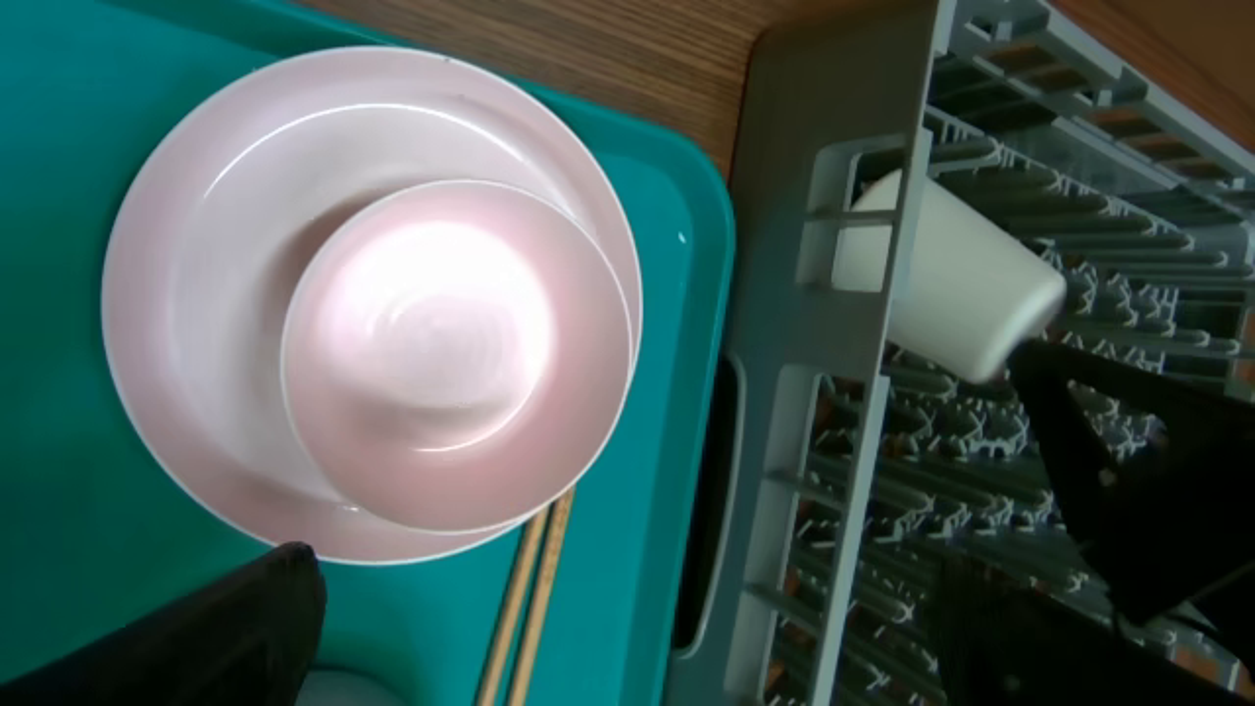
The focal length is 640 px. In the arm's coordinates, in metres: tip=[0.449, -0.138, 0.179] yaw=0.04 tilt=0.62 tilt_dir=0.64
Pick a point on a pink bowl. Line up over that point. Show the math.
Pink bowl: pixel (459, 361)
Spot straight below the gripper: (398, 392)
Gap right in the image ≈ 0.024 m
Gap up in the image ≈ 0.011 m
Image right, in the arm's axes = (cos(yaw), sin(yaw)) = (cos(0.04), sin(0.04)) = (0.999, 0.040)
Image up, in the arm's axes = (-sin(yaw), cos(yaw)) = (-0.040, 0.999)
Move = gap right * image right + gap up * image up = 0.024 * (0.999, 0.040) + 0.011 * (-0.040, 0.999) = (0.024, 0.012) m
New position = tip + move = (0.449, -0.138) + (0.024, 0.012) = (0.473, -0.126) m
Length of the move = sqrt(0.024^2 + 0.012^2) = 0.027 m
Lined up before the move (within 0.02 m)? 0.027 >= 0.02, so no
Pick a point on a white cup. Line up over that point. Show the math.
White cup: pixel (983, 301)
Spot straight below the gripper: (398, 392)
Gap right in the image ≈ 0.211 m
Gap up in the image ≈ 0.037 m
Image right, in the arm's axes = (cos(yaw), sin(yaw)) = (cos(0.04), sin(0.04)) = (0.999, 0.040)
Image up, in the arm's axes = (-sin(yaw), cos(yaw)) = (-0.040, 0.999)
Move = gap right * image right + gap up * image up = 0.211 * (0.999, 0.040) + 0.037 * (-0.040, 0.999) = (0.209, 0.045) m
New position = tip + move = (0.449, -0.138) + (0.209, 0.045) = (0.658, -0.093) m
Length of the move = sqrt(0.209^2 + 0.045^2) = 0.214 m
Lined up before the move (within 0.02 m)? 0.214 >= 0.02, so no
